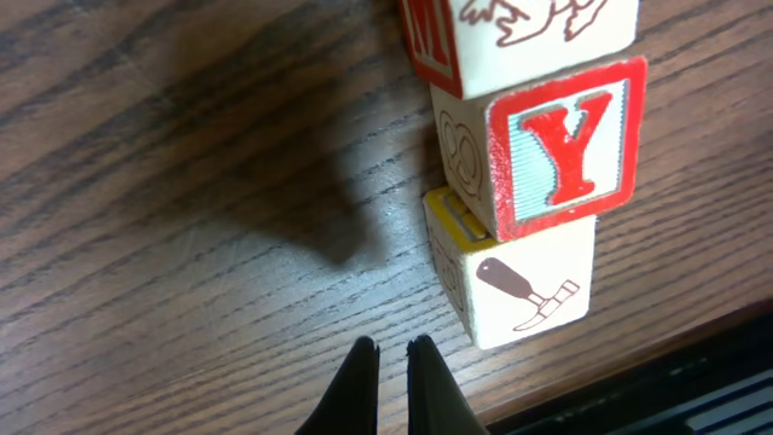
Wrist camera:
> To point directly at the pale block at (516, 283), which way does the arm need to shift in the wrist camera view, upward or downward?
Up.
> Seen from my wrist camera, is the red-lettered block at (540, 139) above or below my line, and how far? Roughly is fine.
Up 5 cm.
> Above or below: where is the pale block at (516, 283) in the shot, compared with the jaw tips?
Above.
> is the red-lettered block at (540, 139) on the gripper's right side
Yes.
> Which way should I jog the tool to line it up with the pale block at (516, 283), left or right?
Right.
